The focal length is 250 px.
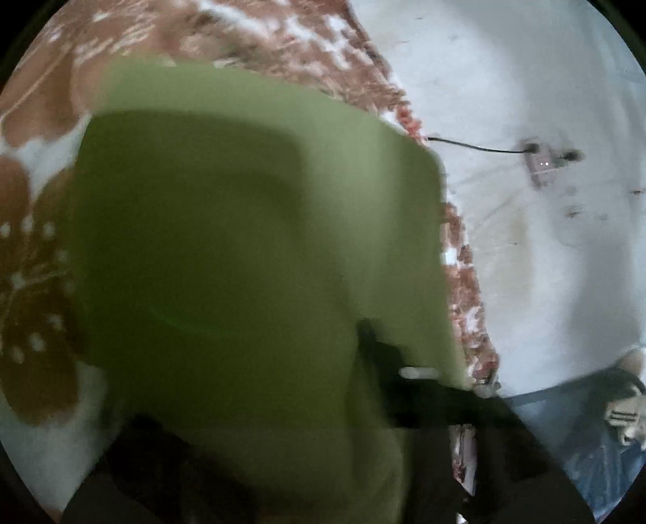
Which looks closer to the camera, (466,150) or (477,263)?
(466,150)

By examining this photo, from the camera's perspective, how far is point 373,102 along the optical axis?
453 millimetres

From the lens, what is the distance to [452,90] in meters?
0.583

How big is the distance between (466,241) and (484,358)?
0.513 metres

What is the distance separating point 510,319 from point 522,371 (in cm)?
37.5

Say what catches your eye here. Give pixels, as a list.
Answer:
- green cloth [242, 242]

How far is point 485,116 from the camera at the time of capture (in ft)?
1.890

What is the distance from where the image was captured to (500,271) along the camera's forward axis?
0.777 m

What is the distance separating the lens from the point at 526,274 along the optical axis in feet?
2.388

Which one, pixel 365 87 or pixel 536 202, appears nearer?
pixel 365 87

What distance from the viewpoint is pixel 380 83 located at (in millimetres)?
520

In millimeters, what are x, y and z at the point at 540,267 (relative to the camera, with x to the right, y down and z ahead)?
(808, 5, 691)

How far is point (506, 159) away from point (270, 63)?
2.620 ft

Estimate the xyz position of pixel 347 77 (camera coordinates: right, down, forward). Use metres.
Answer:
(0.034, -0.342, 0.354)

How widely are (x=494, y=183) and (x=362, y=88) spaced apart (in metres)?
0.552

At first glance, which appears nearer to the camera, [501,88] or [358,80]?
[358,80]

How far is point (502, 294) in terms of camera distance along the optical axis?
80.3 cm

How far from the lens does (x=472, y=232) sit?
0.770 meters
